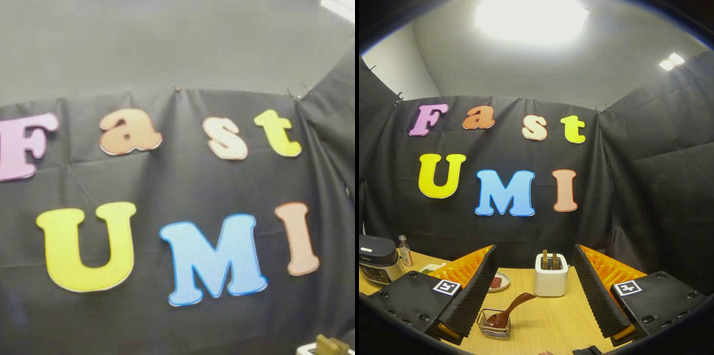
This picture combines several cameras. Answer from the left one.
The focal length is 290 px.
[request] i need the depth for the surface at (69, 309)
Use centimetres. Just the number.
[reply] 77.1
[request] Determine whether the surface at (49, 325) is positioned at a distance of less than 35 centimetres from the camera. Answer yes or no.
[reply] No.
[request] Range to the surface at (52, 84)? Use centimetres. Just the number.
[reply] 270.3
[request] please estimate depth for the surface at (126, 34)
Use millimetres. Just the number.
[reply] 2280
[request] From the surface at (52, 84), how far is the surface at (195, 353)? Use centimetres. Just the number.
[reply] 295.1
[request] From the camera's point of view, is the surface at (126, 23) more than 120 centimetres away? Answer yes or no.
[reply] Yes.
